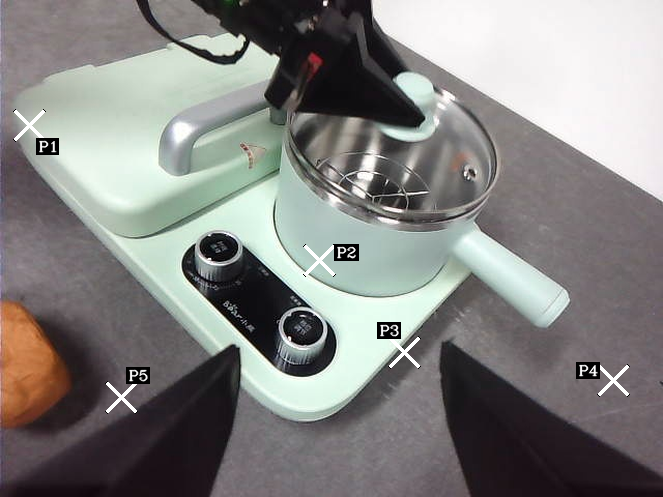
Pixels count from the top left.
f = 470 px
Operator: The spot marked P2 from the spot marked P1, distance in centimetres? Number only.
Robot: 24.2
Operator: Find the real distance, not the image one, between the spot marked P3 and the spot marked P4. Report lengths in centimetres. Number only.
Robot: 19.6
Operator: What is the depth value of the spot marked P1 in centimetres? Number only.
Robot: 35.4
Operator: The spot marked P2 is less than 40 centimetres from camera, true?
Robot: yep
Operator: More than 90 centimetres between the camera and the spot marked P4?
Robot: nope
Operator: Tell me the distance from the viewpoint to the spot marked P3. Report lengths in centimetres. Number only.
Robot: 39.5
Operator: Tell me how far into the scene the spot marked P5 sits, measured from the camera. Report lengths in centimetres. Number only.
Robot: 32.6
